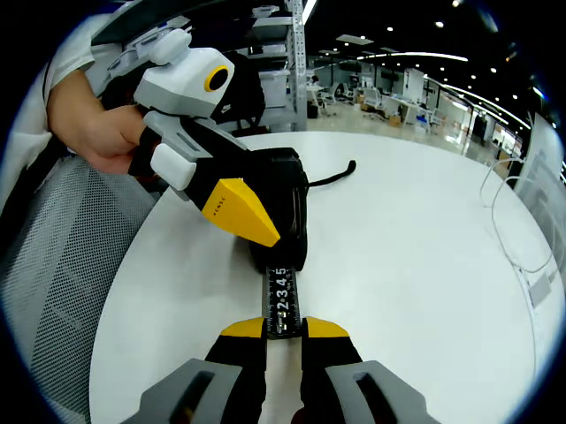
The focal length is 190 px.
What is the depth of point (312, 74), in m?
3.753
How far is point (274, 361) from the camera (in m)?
0.104
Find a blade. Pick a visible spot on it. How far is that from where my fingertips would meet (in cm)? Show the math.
Where the fingertips would meet: at (291, 310), depth ≈ 12.5 cm
Blade: at (281, 299), depth ≈ 11.8 cm
Ahead = object depth - fingertip depth = 11.8 - 12.5 = -0.7 cm
Right of the fingertips ≈ -0.7 cm
Down from the fingertips ≈ -1.2 cm
Total distance = √(ahead² + right² + down²) = √((-0.7)² + (-0.7)² + (-1.2)²) = 1.6 cm
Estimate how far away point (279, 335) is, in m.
0.103
